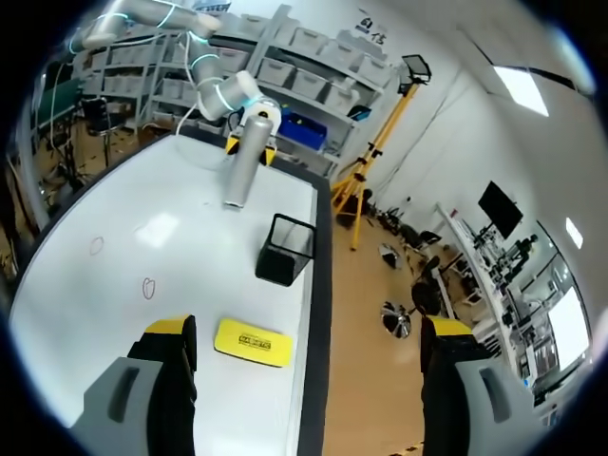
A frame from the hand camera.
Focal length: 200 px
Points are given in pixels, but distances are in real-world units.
The distance separating point [290, 291] and point [336, 167] is roughly 2.0 m.
Point [290, 291] appears at a camera distance of 0.4 m.
Measured point to point, point [384, 157] and point [375, 231] are 1.0 m apart.
The distance from the camera to point [384, 157] comes out to 2.3 m.
Taking depth into account, point [140, 220] and point [343, 369] are 1.3 m apart.
The range from the camera to point [336, 167] is 2.1 m.
Looking through the camera, point [377, 239] is about 2.3 m away.
The distance between the lens and point [375, 231] is 2.4 m.
